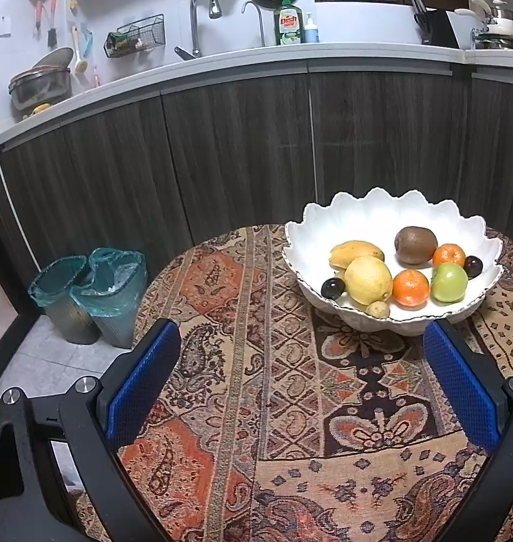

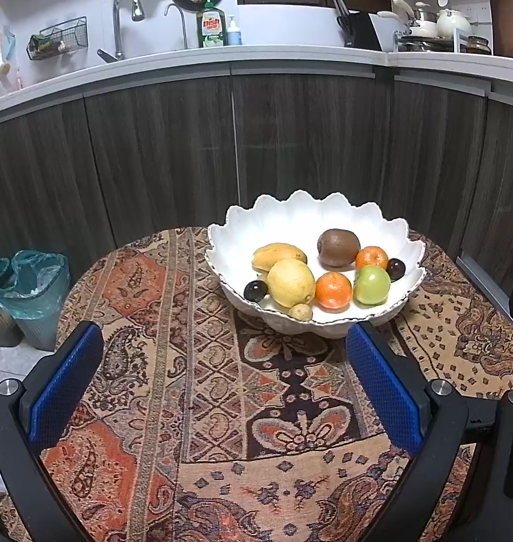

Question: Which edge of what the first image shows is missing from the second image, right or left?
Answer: left

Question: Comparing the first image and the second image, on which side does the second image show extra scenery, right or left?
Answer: right

